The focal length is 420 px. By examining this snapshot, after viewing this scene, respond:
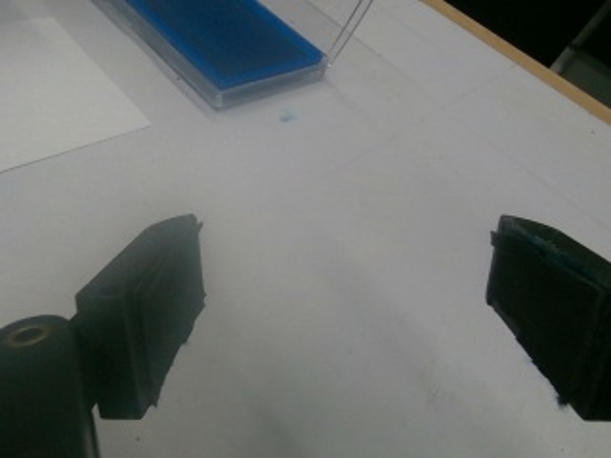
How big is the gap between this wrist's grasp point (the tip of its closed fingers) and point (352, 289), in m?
0.073

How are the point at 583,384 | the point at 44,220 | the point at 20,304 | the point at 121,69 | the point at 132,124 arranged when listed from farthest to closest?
the point at 121,69 → the point at 132,124 → the point at 44,220 → the point at 20,304 → the point at 583,384

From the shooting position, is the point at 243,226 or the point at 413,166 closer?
the point at 243,226

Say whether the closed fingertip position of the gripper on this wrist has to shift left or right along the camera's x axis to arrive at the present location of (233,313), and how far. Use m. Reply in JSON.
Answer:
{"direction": "left", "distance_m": 0.038}

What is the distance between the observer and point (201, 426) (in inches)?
5.28

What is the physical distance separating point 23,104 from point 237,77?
0.105 meters

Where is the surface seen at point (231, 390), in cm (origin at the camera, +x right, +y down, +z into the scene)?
(-2.5, 5.6, 14.3)

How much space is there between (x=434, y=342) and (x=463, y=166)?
0.131m

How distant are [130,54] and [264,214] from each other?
13.5cm

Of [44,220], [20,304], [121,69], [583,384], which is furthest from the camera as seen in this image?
[121,69]

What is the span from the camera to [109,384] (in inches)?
2.63

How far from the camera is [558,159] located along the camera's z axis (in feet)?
0.986

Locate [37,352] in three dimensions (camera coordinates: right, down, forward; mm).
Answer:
(-37, 17, 58)

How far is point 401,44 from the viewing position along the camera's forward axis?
0.348 meters

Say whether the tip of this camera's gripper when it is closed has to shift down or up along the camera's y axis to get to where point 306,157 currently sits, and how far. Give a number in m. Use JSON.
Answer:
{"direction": "up", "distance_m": 0.046}

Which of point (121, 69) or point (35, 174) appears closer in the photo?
point (35, 174)

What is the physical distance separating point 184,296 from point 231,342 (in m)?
0.074

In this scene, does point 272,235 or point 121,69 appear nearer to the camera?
point 272,235

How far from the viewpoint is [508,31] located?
1.515m

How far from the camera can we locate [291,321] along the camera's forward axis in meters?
0.165

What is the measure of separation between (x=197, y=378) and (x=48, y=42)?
206mm

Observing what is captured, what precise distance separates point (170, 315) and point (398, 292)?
0.420 feet

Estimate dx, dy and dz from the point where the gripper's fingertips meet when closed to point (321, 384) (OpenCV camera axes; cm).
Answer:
(-0.5, 5.1, 4.0)

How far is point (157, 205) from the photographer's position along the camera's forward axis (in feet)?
0.599

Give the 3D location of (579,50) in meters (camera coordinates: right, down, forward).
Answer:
(0.934, -0.609, 1.388)

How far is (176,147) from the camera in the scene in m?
0.206

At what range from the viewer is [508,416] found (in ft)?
0.537
